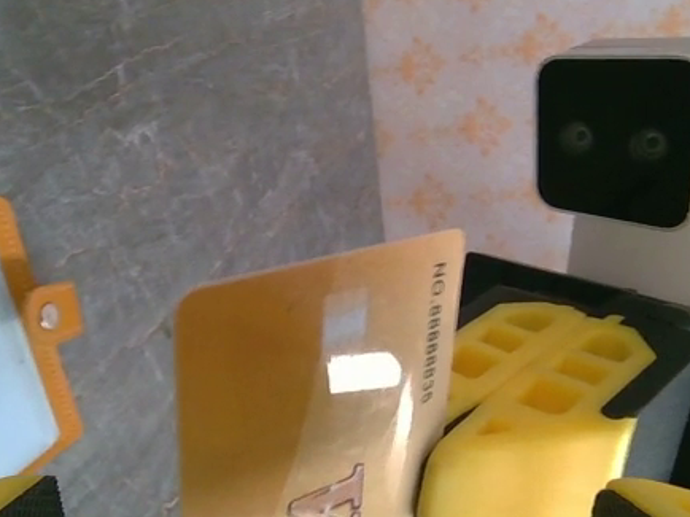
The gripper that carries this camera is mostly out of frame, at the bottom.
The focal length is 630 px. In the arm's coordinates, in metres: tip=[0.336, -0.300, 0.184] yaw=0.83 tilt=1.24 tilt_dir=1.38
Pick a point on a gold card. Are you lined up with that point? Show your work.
Gold card: at (294, 447)
Spot straight below the gripper: (326, 505)
Error right in the image ≈ -0.009 m
Error up in the image ≈ 0.010 m
Image right, in the arm's axes = (cos(yaw), sin(yaw)) = (cos(0.83), sin(0.83)) = (0.675, 0.738)
Image up, in the arm's axes = (-sin(yaw), cos(yaw)) = (-0.738, 0.675)
Move = error right * image right + error up * image up = -0.009 * (0.675, 0.738) + 0.010 * (-0.738, 0.675) = (-0.013, 0.000) m
Target = tip + move = (0.336, -0.300) + (-0.013, 0.000) = (0.323, -0.300) m
Distance to move = sqrt((-0.013)^2 + 0.000^2) = 0.013 m
Lined up (within 0.02 m)? 0.013 < 0.02, so yes
